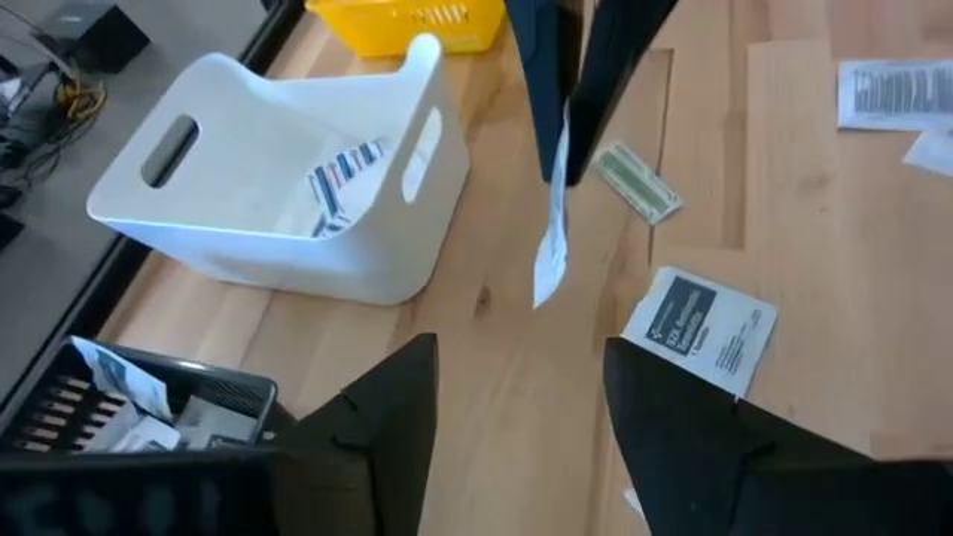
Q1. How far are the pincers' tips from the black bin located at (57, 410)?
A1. The fingertips are 28.7 cm from the black bin located at (57, 410).

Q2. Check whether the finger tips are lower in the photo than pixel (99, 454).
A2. No.

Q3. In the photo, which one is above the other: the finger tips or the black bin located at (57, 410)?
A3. In the photo, the finger tips are above the black bin located at (57, 410).

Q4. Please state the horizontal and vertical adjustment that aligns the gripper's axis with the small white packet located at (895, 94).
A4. You'd go 21.0 cm to the right and 5.8 cm up.

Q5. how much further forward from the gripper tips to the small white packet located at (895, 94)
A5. 17.5 cm.

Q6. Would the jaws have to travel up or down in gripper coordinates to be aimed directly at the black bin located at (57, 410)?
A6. In the gripper's own frame, pointing straight at the black bin located at (57, 410) requires the gripper to move down.

